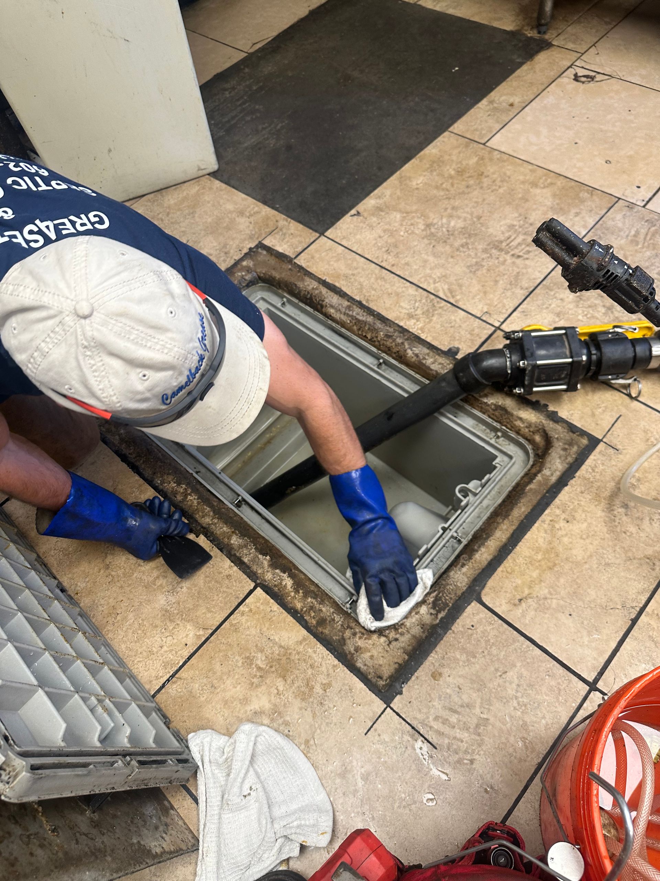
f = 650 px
Compared to 0.2 meters, is the white rag near column 396, row 609 wider?
A: No B: Yes
Answer: A
Hey, how wide's the black suction hose?
A: 0.050 meters B: 0.097 meters C: 0.187 meters
Answer: A
